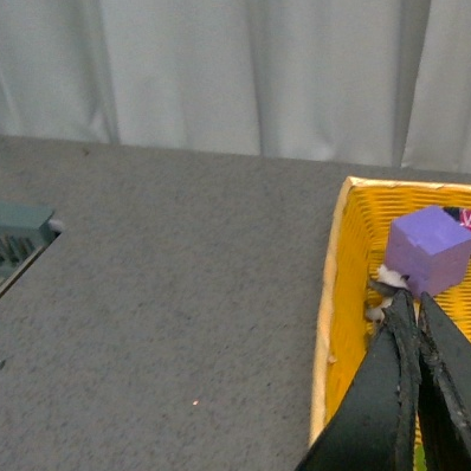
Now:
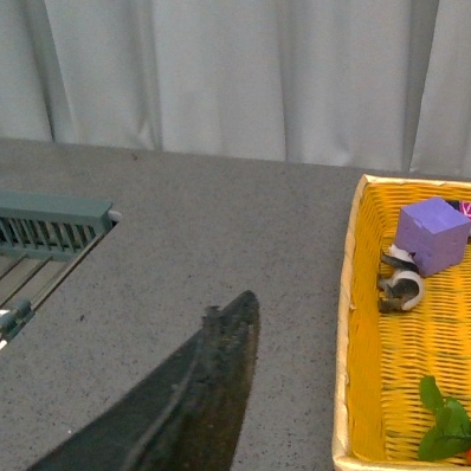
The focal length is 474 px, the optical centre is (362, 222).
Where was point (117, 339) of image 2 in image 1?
[45, 392]
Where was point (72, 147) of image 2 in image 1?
[13, 139]
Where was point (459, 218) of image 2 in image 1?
[461, 233]
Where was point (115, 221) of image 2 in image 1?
[57, 232]
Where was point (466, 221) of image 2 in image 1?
[469, 237]
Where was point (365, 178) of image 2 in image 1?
[349, 180]
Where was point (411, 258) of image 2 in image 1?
[404, 282]
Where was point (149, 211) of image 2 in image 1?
[98, 219]
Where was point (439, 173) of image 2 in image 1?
[435, 168]
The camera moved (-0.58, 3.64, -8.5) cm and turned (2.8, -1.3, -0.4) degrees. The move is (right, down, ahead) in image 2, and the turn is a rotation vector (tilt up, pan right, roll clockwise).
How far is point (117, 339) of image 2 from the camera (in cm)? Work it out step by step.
In image 1: (45, 392)
Lens distortion: too large to triangulate
Depth ~ 44.2 cm
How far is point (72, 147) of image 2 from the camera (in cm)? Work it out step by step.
In image 1: (13, 139)
Lens distortion: too large to triangulate
Depth ~ 76.8 cm
